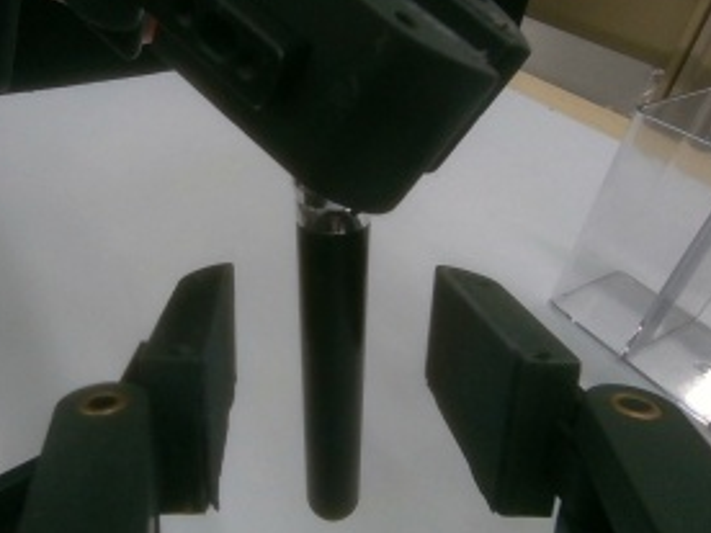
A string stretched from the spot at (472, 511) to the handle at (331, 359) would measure 0.14m.
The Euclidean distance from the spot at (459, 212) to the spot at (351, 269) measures 0.27m.
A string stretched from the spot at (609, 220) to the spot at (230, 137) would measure 0.25m.
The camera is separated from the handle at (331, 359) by 0.09m.
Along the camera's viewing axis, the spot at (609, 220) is 0.25m out.
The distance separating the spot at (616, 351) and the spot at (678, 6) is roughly 1.58m.
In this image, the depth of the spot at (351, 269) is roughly 0.08m.
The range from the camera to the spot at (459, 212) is 0.35m.
